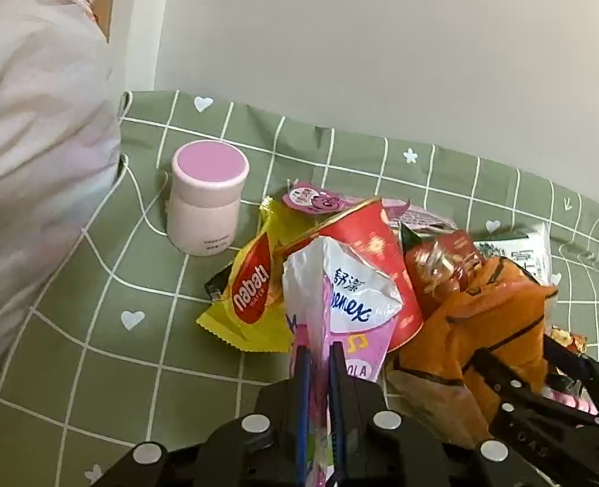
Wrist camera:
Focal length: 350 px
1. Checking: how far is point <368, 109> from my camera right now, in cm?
Approximately 27.8 cm
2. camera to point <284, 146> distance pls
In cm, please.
Approximately 28.2 cm
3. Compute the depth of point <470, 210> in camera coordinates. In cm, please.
Approximately 30.0 cm
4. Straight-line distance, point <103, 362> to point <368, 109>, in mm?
Approximately 274 mm
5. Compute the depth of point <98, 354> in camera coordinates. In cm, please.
Approximately 16.9 cm
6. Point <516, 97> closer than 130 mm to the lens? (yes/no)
No
